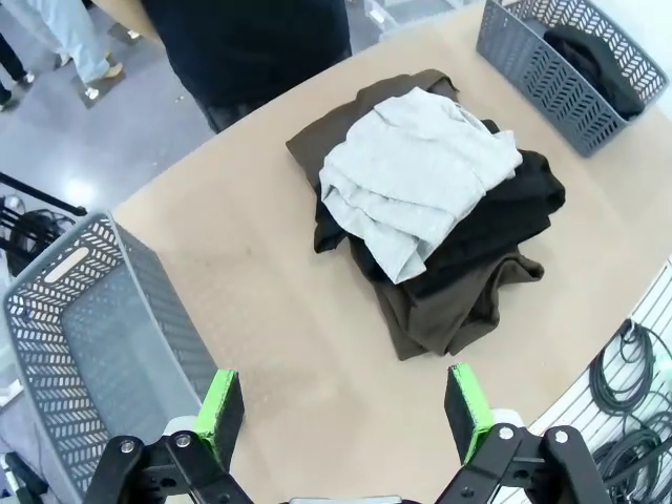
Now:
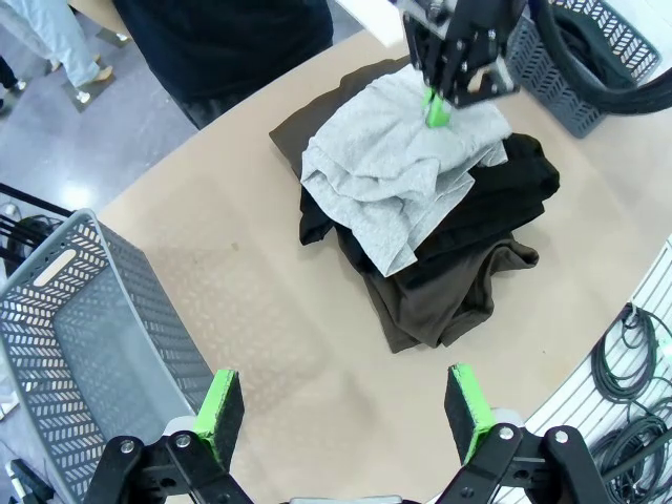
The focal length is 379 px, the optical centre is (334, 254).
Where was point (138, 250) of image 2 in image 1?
[151, 251]
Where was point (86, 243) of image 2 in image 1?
[100, 241]
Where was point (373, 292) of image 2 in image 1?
[382, 300]
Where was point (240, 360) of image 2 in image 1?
[250, 362]
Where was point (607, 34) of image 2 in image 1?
[617, 56]
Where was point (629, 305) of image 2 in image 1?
[628, 320]
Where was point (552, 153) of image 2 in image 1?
[559, 170]
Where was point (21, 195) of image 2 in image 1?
[26, 188]
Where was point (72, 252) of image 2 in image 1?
[85, 250]
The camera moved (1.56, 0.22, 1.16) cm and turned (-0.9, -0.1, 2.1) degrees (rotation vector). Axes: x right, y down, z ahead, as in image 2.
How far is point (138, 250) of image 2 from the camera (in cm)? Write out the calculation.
Match in image 1: (151, 251)
Lens distortion: too large to triangulate
Estimated depth ≈ 47.1 cm
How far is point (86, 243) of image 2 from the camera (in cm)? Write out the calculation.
Match in image 1: (100, 241)
Lens distortion: too large to triangulate
Estimated depth ≈ 41.2 cm
